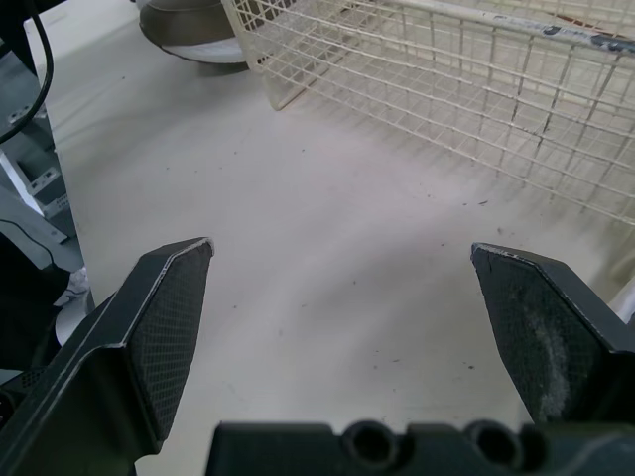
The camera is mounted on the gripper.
- camera range to the spot at (364,343): 7.2 inches
- the spot at (161,178) z distance from camera: 11.5 inches
- more remote of the spot at (385,292) and the spot at (480,149): the spot at (480,149)
- front-most of the spot at (486,165), the spot at (375,116): the spot at (486,165)
- the spot at (385,292) to the spot at (364,343) dist: 1.1 inches
- distance from camera to the spot at (352,146): 10.1 inches
